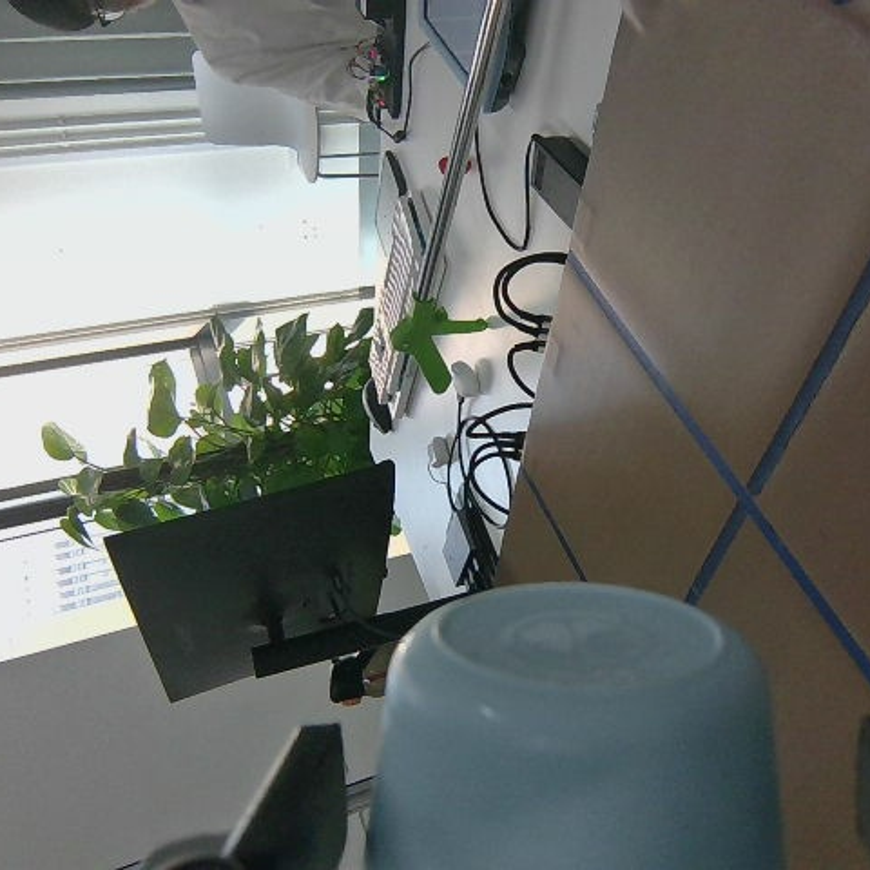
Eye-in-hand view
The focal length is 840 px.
| fingertips to the light blue cup | left 0.6 cm / up 2.5 cm / back 4.6 cm |
